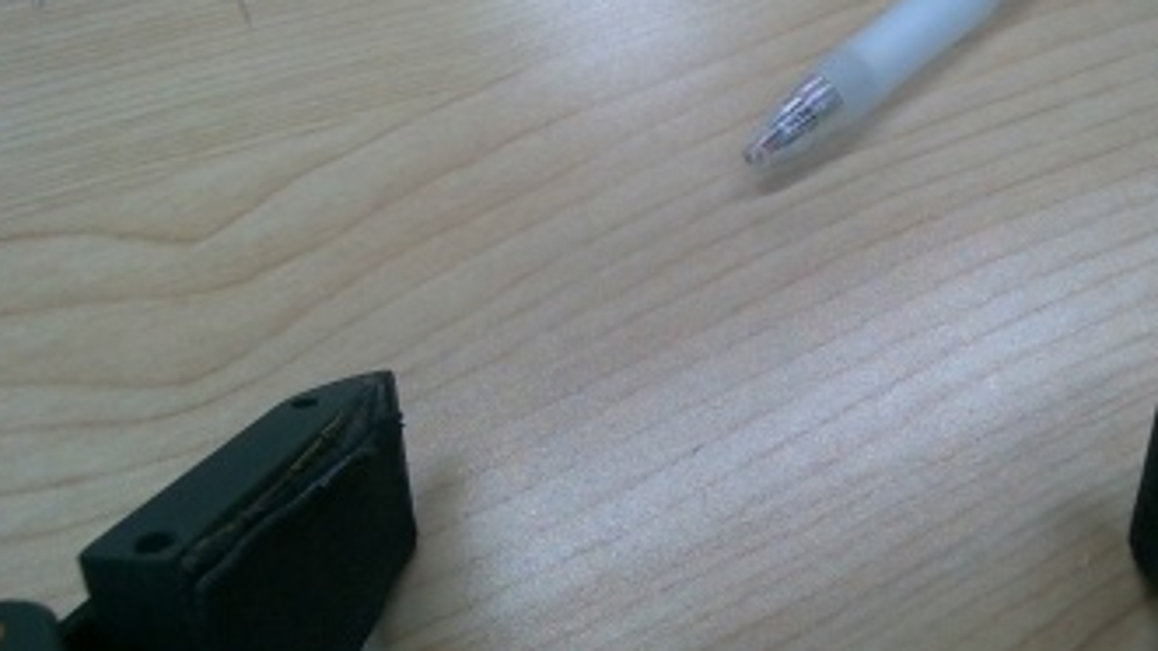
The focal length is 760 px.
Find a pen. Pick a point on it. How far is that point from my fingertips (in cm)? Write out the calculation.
Where the fingertips would meet: pixel (760, 405), depth ≈ 11.2 cm
Pen: pixel (820, 103), depth ≈ 11.6 cm
Ahead = object depth - fingertip depth = 11.6 - 11.2 = 0.4 cm
Right of the fingertips ≈ 1.0 cm
Down from the fingertips ≈ -4.6 cm
Straight-line distance = √(ahead² + right² + down²) = √(0.4² + 1.0² + (-4.6)²) = 4.7 cm
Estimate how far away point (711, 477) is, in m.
0.100
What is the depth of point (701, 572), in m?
0.095
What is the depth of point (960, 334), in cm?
10.8
